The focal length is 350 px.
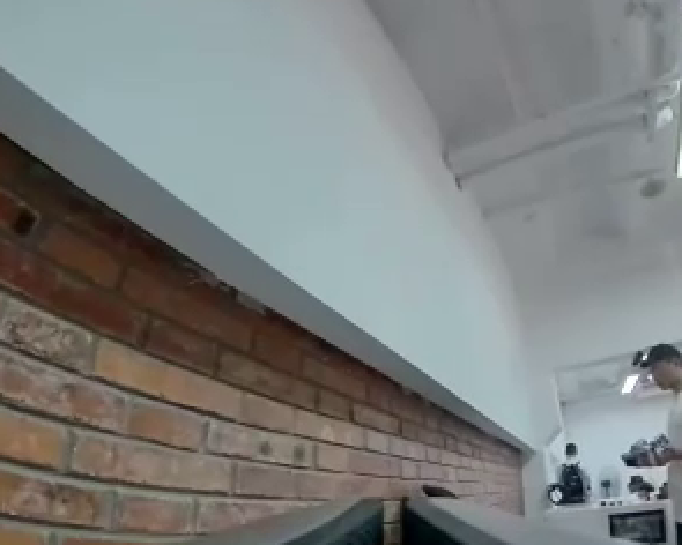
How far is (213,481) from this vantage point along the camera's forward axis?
44.4cm

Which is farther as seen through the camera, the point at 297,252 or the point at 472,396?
the point at 472,396

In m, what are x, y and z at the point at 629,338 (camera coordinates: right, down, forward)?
(2.335, 0.471, 2.228)

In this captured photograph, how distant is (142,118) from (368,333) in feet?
1.649

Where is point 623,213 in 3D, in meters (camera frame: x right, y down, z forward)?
(2.395, -0.591, 2.457)

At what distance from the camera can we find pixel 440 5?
1504mm

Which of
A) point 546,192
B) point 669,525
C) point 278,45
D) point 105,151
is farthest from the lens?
point 546,192

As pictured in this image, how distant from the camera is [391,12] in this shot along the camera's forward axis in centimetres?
155.4

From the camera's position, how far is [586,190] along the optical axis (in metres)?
2.179

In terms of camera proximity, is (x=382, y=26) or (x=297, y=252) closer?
(x=297, y=252)

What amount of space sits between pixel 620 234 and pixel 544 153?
1734mm

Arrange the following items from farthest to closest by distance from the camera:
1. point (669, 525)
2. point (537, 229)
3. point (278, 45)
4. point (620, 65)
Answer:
1. point (537, 229)
2. point (620, 65)
3. point (669, 525)
4. point (278, 45)

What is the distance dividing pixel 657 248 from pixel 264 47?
3.430 metres

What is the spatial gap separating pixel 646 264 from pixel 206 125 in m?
3.430

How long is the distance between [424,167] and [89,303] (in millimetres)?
1304

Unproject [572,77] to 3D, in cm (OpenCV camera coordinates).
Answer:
(133.9, -123.3, 173.5)

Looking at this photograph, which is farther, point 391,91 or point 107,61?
point 391,91

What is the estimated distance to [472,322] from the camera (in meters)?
1.369

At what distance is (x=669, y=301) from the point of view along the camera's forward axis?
84.90 inches

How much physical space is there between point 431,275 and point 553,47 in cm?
167.9

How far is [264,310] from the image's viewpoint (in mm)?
649

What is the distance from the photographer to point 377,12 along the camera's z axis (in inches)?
61.47

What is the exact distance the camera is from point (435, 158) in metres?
1.658
